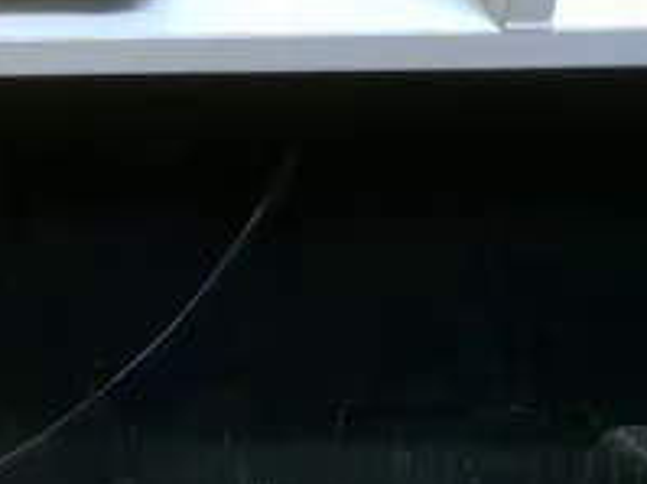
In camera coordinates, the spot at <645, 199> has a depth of 0.408 metres.
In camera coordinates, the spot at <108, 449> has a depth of 0.290 metres.
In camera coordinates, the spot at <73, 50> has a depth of 0.289 metres.
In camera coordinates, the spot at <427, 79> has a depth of 0.460 metres.
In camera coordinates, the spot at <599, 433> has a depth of 0.319 metres.
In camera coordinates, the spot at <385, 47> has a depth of 0.303 metres.
